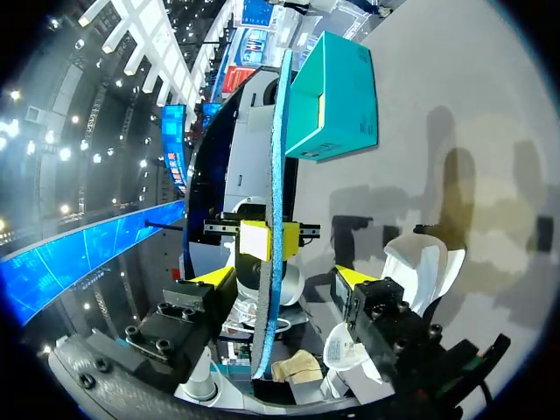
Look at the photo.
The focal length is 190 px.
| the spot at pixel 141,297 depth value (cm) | 472 |
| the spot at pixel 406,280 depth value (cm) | 17 |
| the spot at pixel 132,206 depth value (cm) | 454 |
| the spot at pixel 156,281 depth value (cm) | 551 |
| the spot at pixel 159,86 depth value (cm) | 433 |
